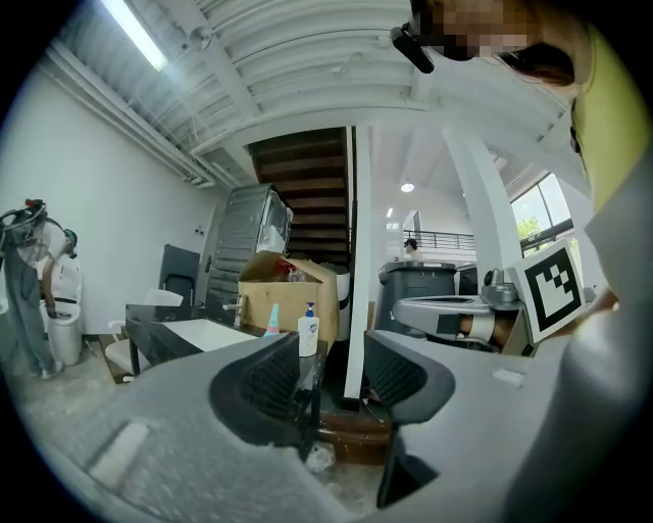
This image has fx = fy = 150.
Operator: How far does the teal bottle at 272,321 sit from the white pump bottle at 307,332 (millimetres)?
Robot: 204
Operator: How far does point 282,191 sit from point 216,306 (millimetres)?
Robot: 1656
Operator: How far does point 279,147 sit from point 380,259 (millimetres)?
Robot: 1942
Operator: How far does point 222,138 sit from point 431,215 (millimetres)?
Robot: 7877
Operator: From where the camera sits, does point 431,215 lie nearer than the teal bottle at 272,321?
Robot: No
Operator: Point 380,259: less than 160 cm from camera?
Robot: No
